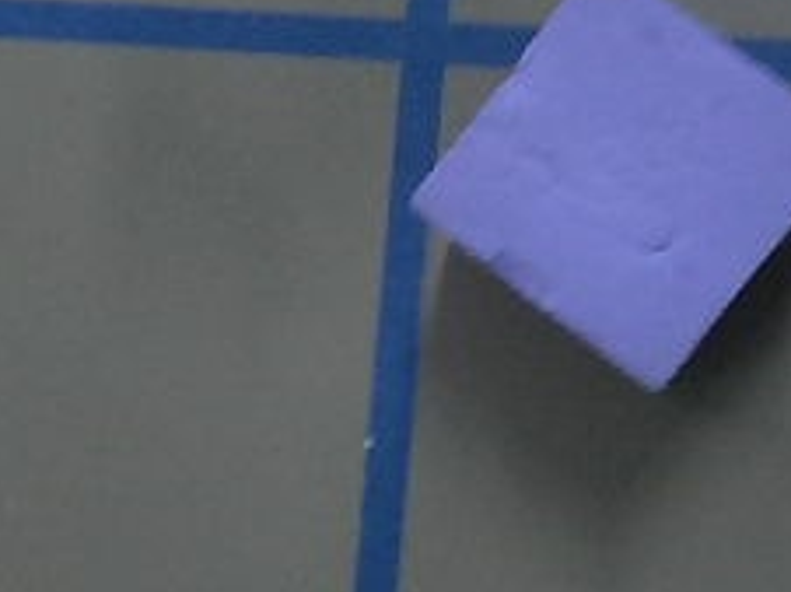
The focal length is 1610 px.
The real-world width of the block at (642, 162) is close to 2.2 inches.
